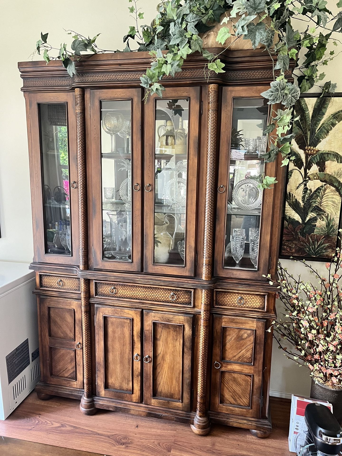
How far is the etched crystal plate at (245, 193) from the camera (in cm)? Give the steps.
Edge pixels: (247, 178), (247, 209)
Real span ~ 17.3 cm
Span in the image = 209 - 178 = 31 px
Focal length ~ 330 px
Distance from the camera = focal length * real span / span in the image = 330 * 17.3 / 31 = 184.2 cm
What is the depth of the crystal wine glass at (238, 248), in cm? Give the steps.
Edge pixels: (240, 228), (236, 268)
Real span ~ 22.2 cm
Span in the image = sqrt((240 - 236)**2 + (268 - 228)**2) = 40 px
Distance from the camera = focal length * real span / span in the image = 330 * 22.2 / 40 = 183.2 cm
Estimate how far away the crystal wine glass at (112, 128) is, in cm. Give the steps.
Edge pixels: (122, 114), (111, 152)
Real span ~ 22.4 cm
Span in the image = sqrt((122 - 111)**2 + (152 - 114)**2) = 40 px
Distance from the camera = focal length * real span / span in the image = 330 * 22.4 / 40 = 184.8 cm
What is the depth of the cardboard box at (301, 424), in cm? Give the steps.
Edge pixels: (294, 394), (294, 452)
Real span ~ 32.8 cm
Span in the image = 452 - 394 = 58 px
Distance from the camera = focal length * real span / span in the image = 330 * 32.8 / 58 = 186.6 cm
